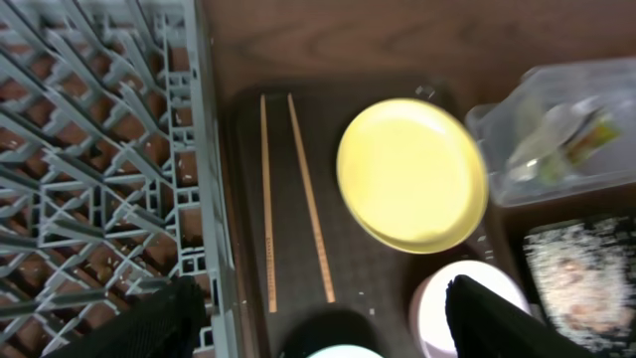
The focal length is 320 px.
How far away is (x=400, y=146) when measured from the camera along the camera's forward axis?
397 mm

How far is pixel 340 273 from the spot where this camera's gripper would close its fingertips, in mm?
255

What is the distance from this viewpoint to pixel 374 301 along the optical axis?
1.113 ft

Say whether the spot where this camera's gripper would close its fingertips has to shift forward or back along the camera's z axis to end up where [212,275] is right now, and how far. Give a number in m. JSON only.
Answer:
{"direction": "forward", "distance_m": 0.134}

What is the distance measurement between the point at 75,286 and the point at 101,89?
19.4 cm

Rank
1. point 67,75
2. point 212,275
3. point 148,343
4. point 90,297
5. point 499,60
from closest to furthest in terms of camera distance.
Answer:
1. point 148,343
2. point 212,275
3. point 90,297
4. point 67,75
5. point 499,60

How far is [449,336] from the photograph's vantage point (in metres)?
0.335

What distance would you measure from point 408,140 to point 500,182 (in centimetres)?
13.0

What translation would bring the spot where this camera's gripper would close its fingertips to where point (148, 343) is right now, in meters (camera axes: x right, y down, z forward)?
(-0.036, 0.001, -0.027)

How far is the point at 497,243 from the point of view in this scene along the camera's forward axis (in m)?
0.386

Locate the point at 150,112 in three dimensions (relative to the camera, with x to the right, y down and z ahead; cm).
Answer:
(-16.1, -6.3, 30.4)

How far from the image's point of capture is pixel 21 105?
1.020 ft

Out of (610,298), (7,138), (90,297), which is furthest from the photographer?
(610,298)

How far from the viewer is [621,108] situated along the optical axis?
1.617 feet

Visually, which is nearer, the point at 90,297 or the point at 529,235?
the point at 90,297

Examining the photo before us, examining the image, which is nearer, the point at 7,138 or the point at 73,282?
the point at 73,282

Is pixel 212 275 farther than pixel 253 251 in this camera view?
No

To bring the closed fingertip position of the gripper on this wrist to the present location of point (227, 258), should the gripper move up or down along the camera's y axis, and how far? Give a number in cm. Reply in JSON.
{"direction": "down", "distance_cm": 3.4}

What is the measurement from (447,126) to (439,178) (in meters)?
0.067

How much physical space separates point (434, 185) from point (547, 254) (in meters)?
0.165

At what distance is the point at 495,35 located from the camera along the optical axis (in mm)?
495

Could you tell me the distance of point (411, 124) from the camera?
408 millimetres

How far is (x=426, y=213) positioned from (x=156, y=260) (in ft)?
0.959

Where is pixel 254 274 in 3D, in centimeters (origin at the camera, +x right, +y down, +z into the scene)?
(-6.5, 9.5, 32.2)

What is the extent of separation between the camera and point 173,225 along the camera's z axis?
314 millimetres

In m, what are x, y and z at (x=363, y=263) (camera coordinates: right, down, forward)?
(0.046, 0.090, 0.349)

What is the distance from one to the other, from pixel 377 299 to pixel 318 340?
73 mm
